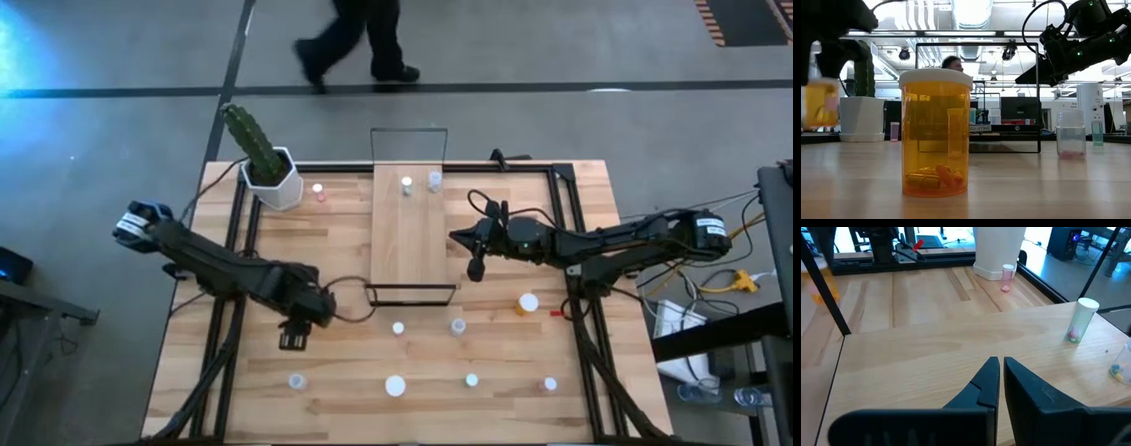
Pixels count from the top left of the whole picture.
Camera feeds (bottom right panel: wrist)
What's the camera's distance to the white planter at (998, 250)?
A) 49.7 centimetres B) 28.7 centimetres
A
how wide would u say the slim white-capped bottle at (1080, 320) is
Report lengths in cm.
2.4 centimetres
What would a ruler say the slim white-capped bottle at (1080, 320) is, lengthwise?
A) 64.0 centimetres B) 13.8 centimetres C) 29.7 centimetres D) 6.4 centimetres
D
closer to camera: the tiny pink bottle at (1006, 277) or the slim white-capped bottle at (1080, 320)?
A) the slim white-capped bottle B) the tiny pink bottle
A
